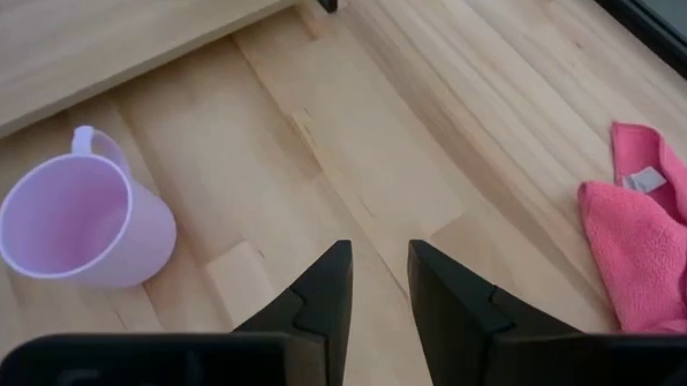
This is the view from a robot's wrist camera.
Q: Estimate how far from the lens point (525, 243) is.
A: 22.6 centimeters
B: 15.3 centimeters
C: 33.3 centimeters
A: C
Q: How far away does point (241, 122) sit from the point where this was shot?
A: 126.5 centimeters
B: 20.4 centimeters
C: 68.9 centimeters
D: 37.5 centimeters
A: D
Q: Say whether point (685, 46) sits closer to the lens than point (118, 256) does.
A: Yes
B: No
A: B
